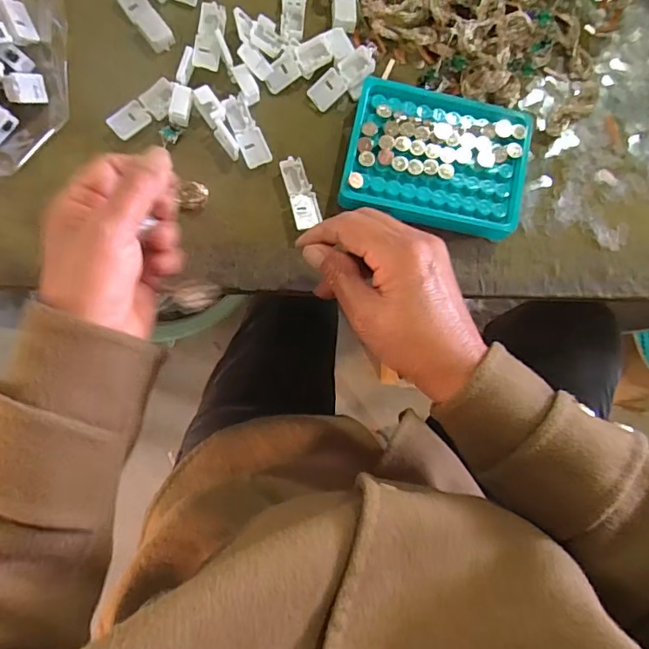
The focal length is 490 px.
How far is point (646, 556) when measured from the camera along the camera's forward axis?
26.0 centimetres

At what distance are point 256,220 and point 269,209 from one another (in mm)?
12

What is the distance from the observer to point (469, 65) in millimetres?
377

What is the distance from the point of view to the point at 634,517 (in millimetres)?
264

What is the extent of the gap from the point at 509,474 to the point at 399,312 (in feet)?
0.359

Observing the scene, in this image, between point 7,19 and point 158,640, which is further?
point 7,19

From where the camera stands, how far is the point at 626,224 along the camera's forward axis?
1.268 feet

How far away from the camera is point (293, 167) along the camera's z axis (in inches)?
14.49

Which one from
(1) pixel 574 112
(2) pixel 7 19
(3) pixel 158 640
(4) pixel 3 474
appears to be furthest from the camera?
(1) pixel 574 112

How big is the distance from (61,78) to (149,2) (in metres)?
0.091

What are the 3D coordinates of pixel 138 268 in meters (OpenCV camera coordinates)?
(-0.103, -0.031, 0.272)

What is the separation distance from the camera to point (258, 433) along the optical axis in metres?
0.481

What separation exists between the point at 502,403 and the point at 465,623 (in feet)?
0.360

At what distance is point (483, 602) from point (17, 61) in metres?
0.443

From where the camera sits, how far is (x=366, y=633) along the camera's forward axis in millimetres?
215

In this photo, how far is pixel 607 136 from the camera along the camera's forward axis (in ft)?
1.287

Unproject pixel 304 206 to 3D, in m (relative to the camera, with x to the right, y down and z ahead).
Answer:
(-0.014, -0.087, 0.364)

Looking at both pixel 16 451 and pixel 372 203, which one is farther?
pixel 372 203

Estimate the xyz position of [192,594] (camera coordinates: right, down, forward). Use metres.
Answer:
(-0.052, 0.106, 0.194)

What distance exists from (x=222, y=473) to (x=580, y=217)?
0.384 metres

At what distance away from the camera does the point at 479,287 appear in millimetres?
377

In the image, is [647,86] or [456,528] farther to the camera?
[647,86]

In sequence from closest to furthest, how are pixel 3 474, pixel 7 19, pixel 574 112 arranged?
pixel 3 474, pixel 7 19, pixel 574 112
